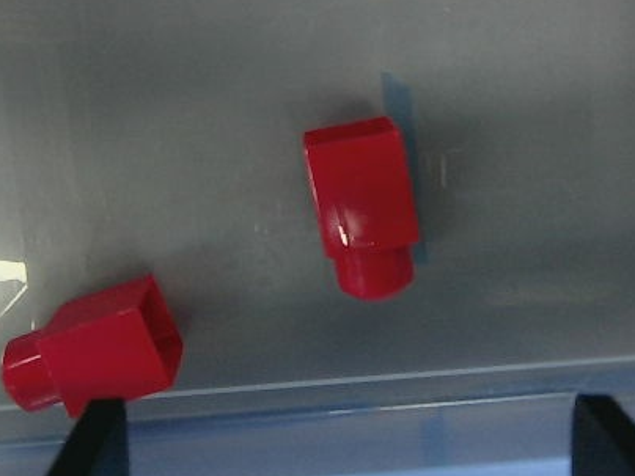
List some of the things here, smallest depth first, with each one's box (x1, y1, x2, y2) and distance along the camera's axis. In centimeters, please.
red plastic connector: [303, 118, 420, 300], 23.2 cm
red plastic connector: [2, 276, 182, 418], 23.8 cm

